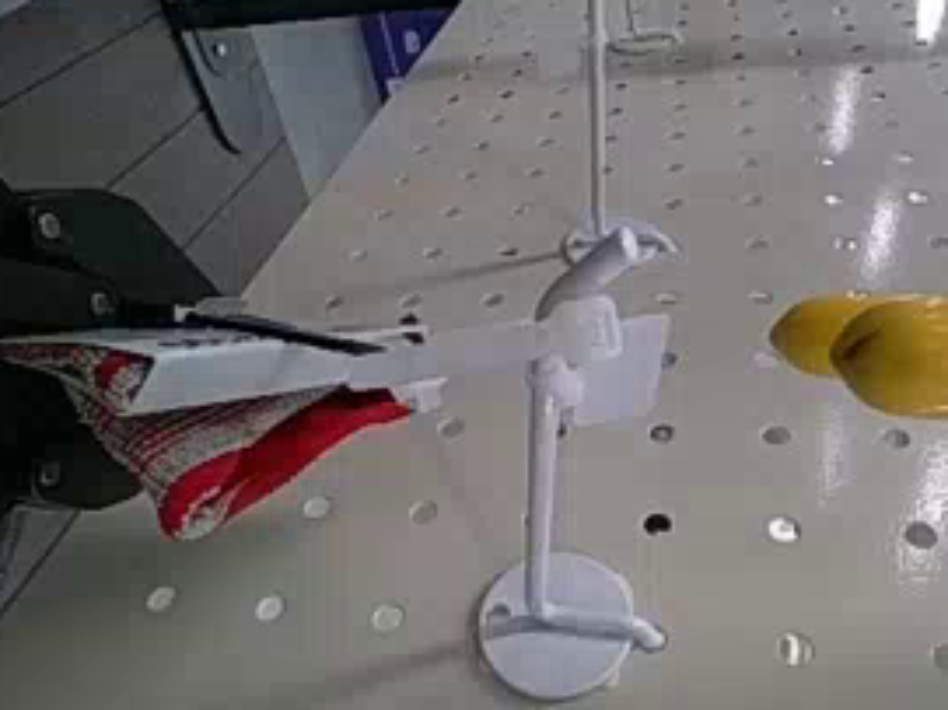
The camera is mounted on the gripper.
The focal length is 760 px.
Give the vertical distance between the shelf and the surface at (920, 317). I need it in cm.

10.3

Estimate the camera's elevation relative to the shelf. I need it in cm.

15.0

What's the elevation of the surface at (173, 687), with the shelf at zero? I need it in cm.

0.0

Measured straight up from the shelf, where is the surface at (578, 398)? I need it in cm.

7.3

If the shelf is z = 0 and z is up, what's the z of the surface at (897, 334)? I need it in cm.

10.2

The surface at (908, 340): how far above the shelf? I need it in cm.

10.2

